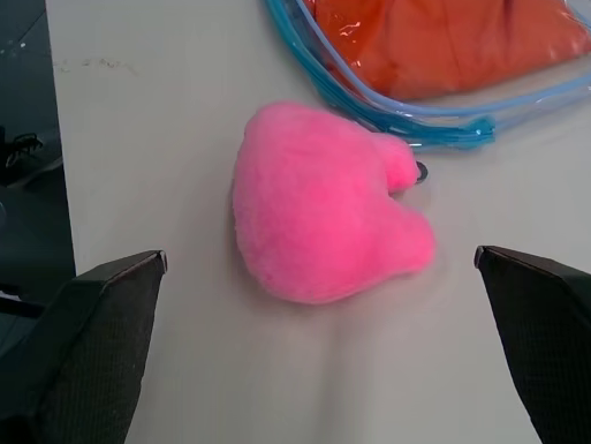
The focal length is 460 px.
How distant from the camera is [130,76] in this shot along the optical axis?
0.869 feet

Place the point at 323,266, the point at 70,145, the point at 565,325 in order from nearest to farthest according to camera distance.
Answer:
the point at 565,325, the point at 323,266, the point at 70,145

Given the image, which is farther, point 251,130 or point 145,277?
point 251,130

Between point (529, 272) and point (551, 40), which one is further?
point (551, 40)

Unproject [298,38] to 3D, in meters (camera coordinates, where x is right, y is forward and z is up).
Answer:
(0.002, 0.253, 0.102)

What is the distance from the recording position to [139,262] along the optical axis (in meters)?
0.093

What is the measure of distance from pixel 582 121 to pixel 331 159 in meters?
0.194

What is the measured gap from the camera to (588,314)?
6.6cm

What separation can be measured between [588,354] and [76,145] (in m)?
0.244

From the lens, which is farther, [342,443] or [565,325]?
[342,443]

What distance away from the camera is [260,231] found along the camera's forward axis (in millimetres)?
169

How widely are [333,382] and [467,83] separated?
0.180m

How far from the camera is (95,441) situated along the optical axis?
0.067m

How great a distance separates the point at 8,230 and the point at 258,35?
0.274m

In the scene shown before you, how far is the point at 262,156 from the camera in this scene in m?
0.175

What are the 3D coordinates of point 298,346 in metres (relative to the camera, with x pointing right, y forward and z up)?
(0.002, 0.194, -0.053)

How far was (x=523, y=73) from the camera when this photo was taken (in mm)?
271

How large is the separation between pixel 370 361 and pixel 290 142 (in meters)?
0.099

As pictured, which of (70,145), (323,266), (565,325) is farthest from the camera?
(70,145)

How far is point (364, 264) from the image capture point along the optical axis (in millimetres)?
173

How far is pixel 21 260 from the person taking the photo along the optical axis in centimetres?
39.1

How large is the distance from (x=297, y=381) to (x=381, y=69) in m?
0.164

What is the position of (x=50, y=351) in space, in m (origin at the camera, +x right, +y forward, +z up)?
(-0.033, 0.061, -0.017)
